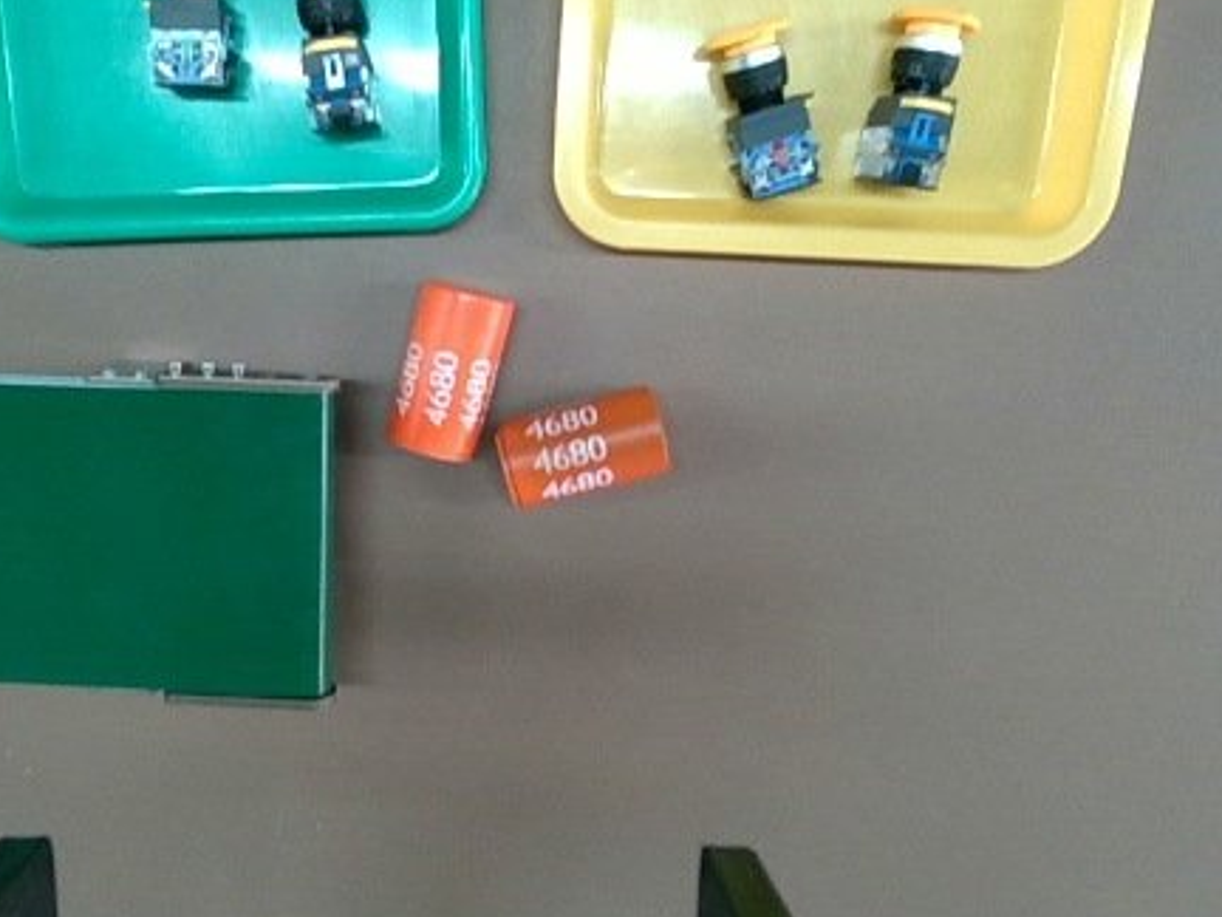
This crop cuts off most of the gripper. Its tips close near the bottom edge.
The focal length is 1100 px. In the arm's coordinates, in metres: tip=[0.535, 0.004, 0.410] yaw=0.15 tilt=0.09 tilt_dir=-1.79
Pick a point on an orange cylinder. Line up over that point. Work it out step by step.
Orange cylinder: pixel (581, 448)
Spot straight below the gripper: (455, 441)
Gap right in the picture ≈ 0.061 m
Gap up in the picture ≈ -0.005 m
Picture right, in the arm's axes = (cos(yaw), sin(yaw)) = (cos(0.15), sin(0.15)) = (0.989, 0.149)
Picture up, in the arm's axes = (-sin(yaw), cos(yaw)) = (-0.149, 0.989)
Move = gap right × picture right + gap up × picture up = 0.061 × (0.989, 0.149) + (-0.005) × (-0.149, 0.989) = (0.061, 0.004) m
Target = tip + move = (0.535, 0.004) + (0.061, 0.004) = (0.596, 0.008) m
Length of the move = √(0.061² + 0.004²) = 0.061 m
Lined up before the move (within 0.02 m)? 0.061 ≥ 0.02, so no
